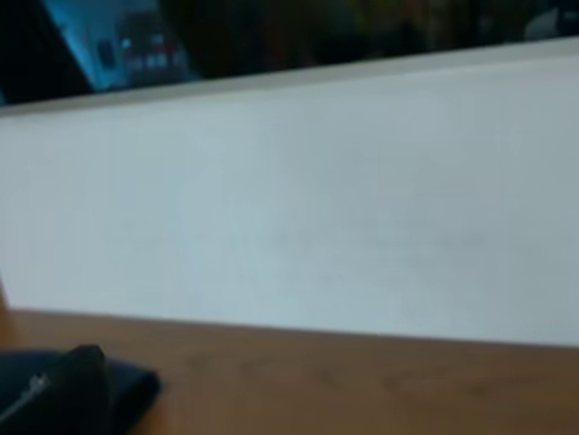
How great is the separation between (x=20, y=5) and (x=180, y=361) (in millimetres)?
701

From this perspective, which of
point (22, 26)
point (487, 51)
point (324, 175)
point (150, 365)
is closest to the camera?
point (487, 51)

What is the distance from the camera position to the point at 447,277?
687 mm

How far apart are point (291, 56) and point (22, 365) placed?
559 mm

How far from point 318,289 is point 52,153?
513 mm

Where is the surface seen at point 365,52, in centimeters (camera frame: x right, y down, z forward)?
(10.9, -23.7, 76.6)

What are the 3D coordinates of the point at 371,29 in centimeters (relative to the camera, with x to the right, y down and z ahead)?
(11.7, -26.7, 75.2)

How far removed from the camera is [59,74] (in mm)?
1043

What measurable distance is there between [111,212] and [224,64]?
0.304m

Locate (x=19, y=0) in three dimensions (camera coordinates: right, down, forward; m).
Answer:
(-0.478, -0.390, 1.033)

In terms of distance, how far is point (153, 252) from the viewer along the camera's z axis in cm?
92.5

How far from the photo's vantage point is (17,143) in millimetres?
1006

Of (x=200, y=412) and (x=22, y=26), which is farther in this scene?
(x=22, y=26)

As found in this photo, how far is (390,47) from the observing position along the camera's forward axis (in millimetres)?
747

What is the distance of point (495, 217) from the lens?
630 mm

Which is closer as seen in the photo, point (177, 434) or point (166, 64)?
point (177, 434)

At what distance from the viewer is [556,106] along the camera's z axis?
1.838 ft

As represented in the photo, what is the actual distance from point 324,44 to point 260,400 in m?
0.496

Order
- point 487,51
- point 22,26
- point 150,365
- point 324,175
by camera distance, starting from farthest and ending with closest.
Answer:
point 22,26 → point 150,365 → point 324,175 → point 487,51

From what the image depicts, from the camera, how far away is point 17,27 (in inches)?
41.44

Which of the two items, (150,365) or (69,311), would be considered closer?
(150,365)

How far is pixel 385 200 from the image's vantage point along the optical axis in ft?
2.283

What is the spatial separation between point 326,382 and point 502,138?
37.2 cm
